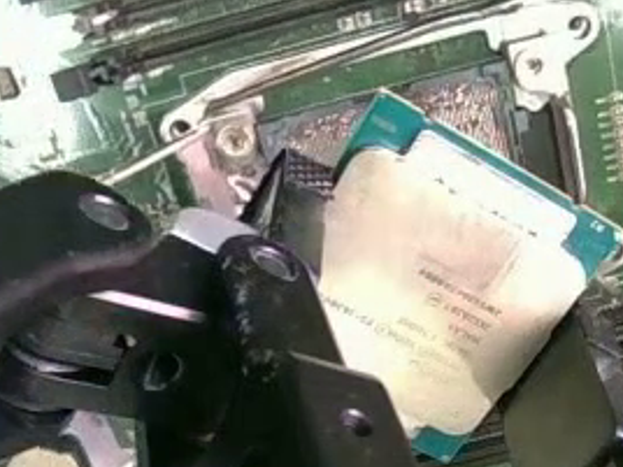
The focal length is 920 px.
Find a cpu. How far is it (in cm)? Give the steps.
Location: (456, 291)
Endpoints: (332, 177), (535, 354)
Span in the image = √((535 - 332)² + (354 - 177)²) = 269 px
True span ≈ 4.4 cm
Distance = focal length · true span / span in the image = 920 · 4.4 / 269 = 15.0 cm
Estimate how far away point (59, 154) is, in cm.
21.8
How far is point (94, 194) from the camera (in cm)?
10.9
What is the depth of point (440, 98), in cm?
21.2
